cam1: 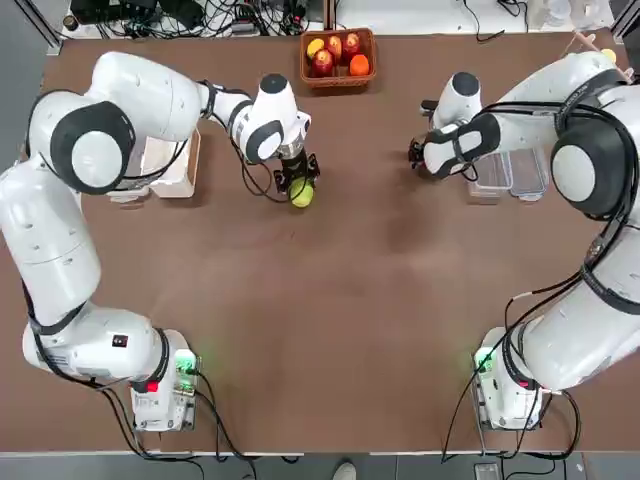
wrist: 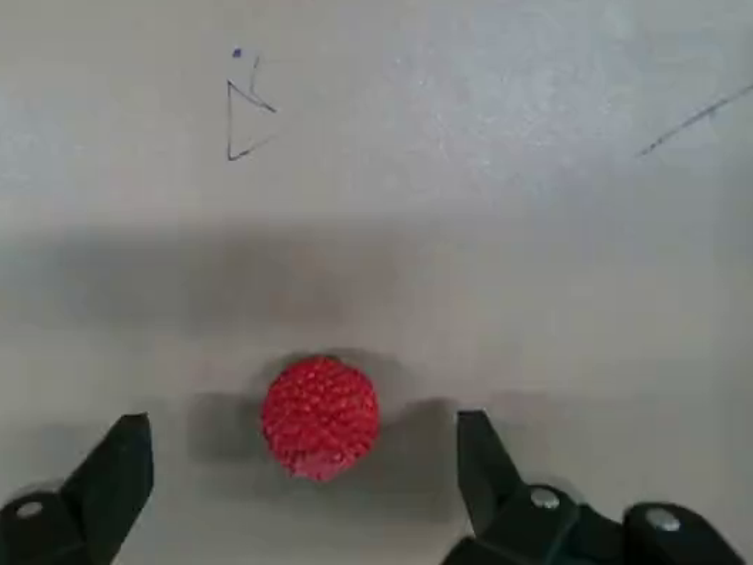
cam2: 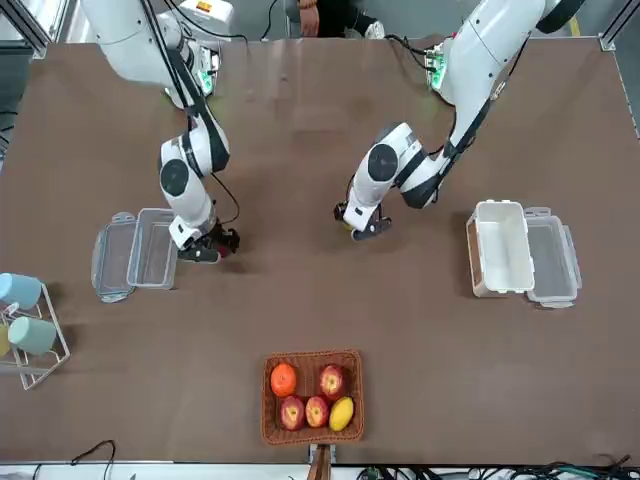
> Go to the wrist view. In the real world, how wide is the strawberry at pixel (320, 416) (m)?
~0.032 m.
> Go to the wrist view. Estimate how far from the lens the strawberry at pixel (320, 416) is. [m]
~0.142 m.
